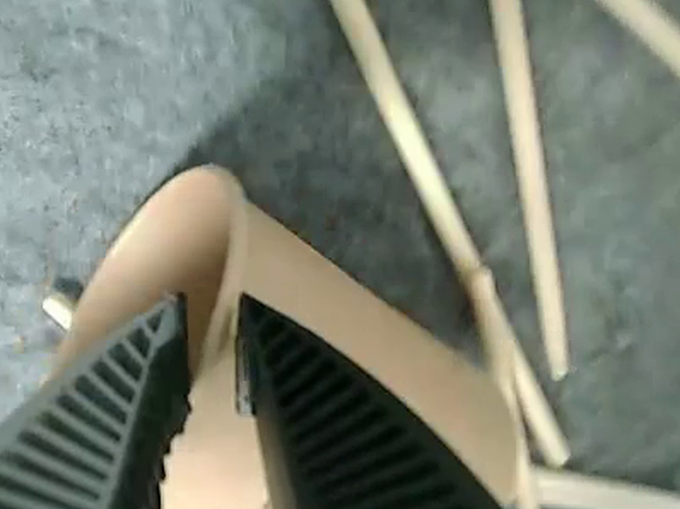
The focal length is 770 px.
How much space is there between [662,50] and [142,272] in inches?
4.88

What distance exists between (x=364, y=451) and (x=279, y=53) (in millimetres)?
95

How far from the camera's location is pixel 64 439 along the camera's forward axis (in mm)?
94

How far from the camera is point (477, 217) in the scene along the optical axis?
0.19m

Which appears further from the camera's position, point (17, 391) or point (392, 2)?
point (17, 391)

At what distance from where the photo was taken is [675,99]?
0.18 meters

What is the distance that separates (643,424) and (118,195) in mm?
160

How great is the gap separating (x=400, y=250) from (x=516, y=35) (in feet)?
0.18

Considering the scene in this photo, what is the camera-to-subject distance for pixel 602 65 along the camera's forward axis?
17.3 centimetres

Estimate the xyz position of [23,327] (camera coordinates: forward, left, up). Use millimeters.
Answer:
(186, 78, -18)

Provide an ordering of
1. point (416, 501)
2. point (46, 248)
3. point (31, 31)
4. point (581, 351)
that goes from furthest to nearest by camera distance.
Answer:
point (581, 351) → point (46, 248) → point (31, 31) → point (416, 501)

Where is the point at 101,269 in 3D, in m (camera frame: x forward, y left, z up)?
(0.177, 0.056, -0.003)

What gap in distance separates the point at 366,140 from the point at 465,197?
2.9cm

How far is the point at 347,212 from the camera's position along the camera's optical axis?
0.18 metres

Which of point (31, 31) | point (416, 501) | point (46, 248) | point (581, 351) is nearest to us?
point (416, 501)

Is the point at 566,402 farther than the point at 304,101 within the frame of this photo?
Yes

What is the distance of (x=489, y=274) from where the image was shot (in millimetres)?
197

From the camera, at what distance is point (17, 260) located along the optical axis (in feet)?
0.58

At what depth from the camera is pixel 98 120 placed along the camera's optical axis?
0.16 m

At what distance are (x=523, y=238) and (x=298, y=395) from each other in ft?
0.34

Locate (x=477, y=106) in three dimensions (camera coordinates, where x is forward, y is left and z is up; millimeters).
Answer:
(174, -30, 33)

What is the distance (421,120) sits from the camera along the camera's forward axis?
174 mm
